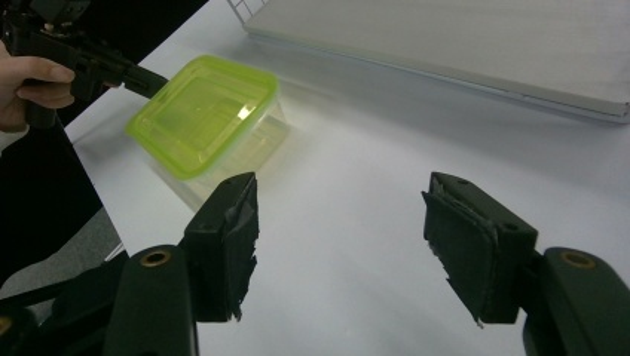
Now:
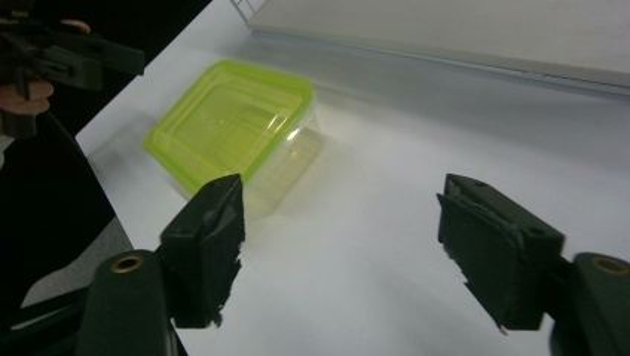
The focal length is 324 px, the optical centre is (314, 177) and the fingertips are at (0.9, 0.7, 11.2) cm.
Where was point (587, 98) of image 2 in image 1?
[559, 119]
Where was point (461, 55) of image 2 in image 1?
[444, 70]
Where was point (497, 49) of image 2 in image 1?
[478, 67]
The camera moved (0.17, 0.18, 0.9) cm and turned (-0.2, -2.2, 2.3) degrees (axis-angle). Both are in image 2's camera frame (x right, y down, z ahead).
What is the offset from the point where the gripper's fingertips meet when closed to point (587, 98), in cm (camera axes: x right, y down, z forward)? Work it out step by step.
Match in image 1: (559, 119)
Lens distortion: small
Without the rotation = (559, 119) rotated by (0.2, 2.2, -2.3) degrees = (577, 106)
Parallax in x = 577 − 587 = -10 px
Pixels from centre = 577 − 314 = 263 px
Depth = (focal length × move right − pixels from centre × move ahead) / parallax = (324 × 0.17 − 263 × 0.9) / (-10) = (55.08 − 236.7) / (-10) = -181.62 / (-10) = 18.2 cm
Right of the camera ≈ 15.5 cm
Down from the camera ≈ -4.5 cm
Offset = (right, down, depth) − fingertips = (15.5, -4.5, 18.2) − (0.9, 0.7, 11.2) = (14.6, -5.2, 7.0) cm
If I closed now, would that point be between the fingertips? no
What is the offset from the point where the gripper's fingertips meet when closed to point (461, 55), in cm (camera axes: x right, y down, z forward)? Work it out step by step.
Match in image 1: (444, 70)
Lens distortion: small
Without the rotation = (444, 70) rotated by (0.2, 2.2, -2.3) degrees = (454, 62)
Parallax in x = 454 − 461 = -7 px, too small to triangulate
Depth by eye ≈ 22.6 cm
Right of the camera = (x − centre x) × depth / focal length = (461 − 314) × 22.6 / 324 = 10.3 cm
Down from the camera = (y − centre y) × depth / focal length = (55 − 177) × 22.6 / 324 = -8.5 cm
Offset = (right, down, depth) − fingertips = (10.3, -8.5, 22.6) − (0.9, 0.7, 11.2) = (9.4, -9.2, 11.4) cm
If I closed now, would that point be between the fingertips? no
